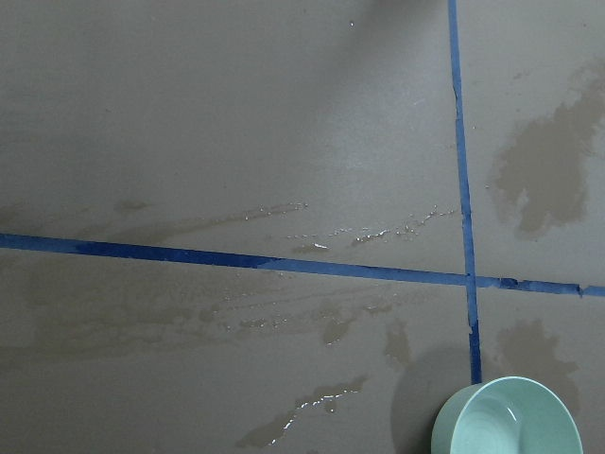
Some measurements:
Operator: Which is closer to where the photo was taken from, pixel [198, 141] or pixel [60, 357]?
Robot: pixel [60, 357]
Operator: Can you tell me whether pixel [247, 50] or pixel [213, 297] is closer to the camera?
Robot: pixel [213, 297]
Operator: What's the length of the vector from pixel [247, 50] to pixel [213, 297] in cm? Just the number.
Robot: 21.5
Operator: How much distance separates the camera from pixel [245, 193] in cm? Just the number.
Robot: 35.6
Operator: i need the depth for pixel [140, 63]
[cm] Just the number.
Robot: 35.5
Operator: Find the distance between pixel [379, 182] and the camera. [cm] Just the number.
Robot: 39.4
